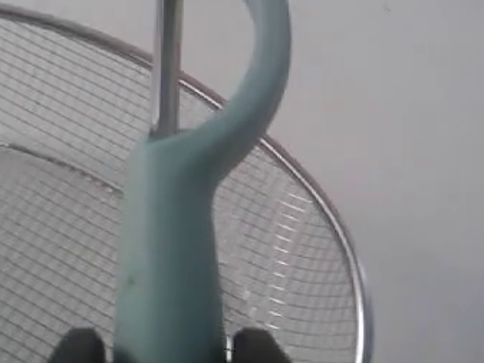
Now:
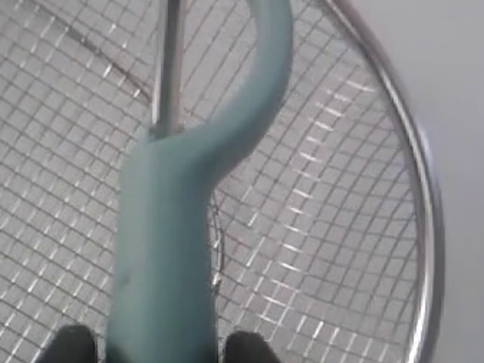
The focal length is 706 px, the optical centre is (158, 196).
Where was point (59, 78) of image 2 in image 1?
[114, 226]
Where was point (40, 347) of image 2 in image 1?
out of view
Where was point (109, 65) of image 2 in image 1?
hidden
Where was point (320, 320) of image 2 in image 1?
out of view
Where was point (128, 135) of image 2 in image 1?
hidden
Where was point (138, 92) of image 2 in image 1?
hidden
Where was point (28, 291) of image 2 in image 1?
out of view
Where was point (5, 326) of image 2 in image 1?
out of view
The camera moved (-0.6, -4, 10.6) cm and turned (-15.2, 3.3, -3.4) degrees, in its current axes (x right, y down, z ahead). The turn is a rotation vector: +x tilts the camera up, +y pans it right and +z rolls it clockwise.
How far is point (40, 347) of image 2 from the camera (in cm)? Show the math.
In image 1: out of view, so can't triangulate
Depth ≈ 22.4 cm
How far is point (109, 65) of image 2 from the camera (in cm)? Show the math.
In image 1: hidden, so can't triangulate
Depth ≈ 24.8 cm
